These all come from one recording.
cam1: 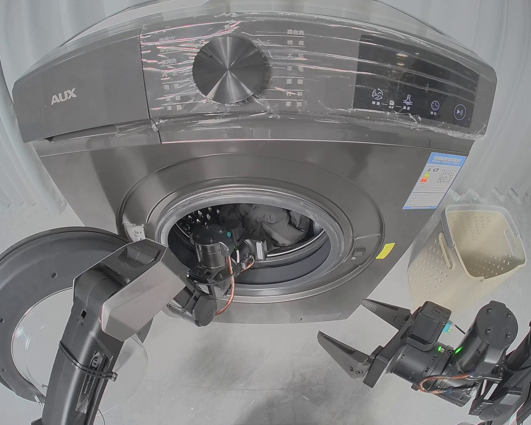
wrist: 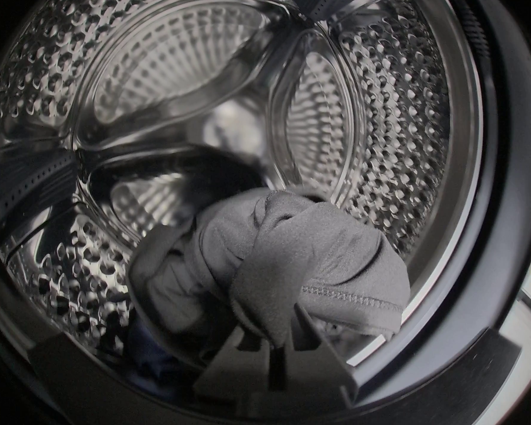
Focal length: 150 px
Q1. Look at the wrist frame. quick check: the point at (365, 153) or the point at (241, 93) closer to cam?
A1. the point at (241, 93)

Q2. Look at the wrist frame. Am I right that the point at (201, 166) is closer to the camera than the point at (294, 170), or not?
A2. yes

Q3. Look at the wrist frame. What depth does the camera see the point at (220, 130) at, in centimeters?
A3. about 17.3 cm

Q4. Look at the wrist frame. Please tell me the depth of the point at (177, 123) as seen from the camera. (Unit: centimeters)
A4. about 15.8 cm

